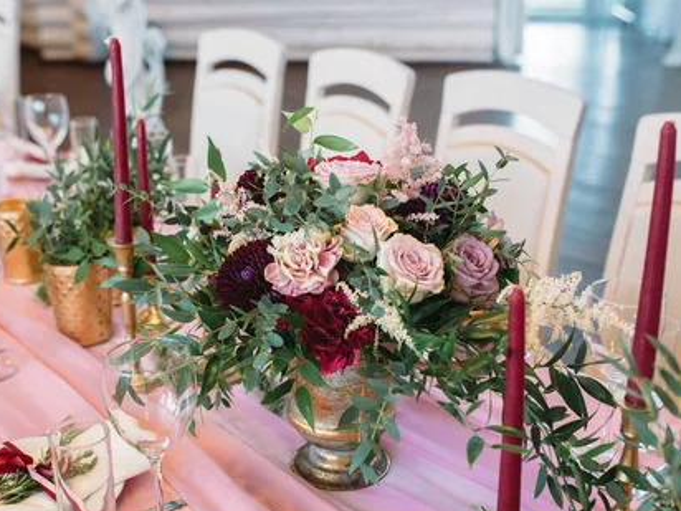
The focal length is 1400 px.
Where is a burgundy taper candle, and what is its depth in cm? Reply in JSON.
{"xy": [653, 265], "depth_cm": 106.8}
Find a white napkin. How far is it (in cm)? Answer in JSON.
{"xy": [38, 500], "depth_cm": 125.9}
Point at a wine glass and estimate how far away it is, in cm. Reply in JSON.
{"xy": [152, 432], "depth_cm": 120.5}
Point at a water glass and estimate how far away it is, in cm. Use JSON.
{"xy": [98, 503], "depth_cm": 120.5}
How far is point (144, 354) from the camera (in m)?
1.23
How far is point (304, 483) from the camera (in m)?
1.31
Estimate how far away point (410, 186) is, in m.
1.25
